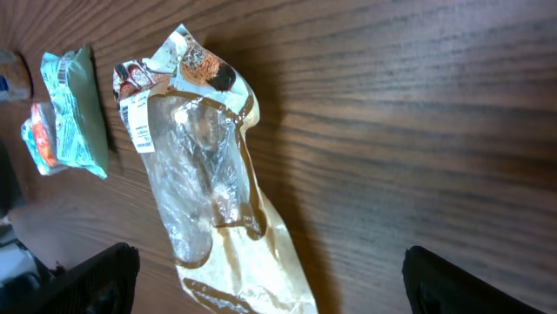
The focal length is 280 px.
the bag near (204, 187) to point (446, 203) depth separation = 0.054 metres
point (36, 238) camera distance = 0.700 metres
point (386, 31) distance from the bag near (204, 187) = 0.129 metres
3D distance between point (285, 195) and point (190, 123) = 0.071 metres
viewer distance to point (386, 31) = 0.117 metres
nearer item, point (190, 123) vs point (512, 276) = point (512, 276)
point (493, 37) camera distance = 0.098 metres
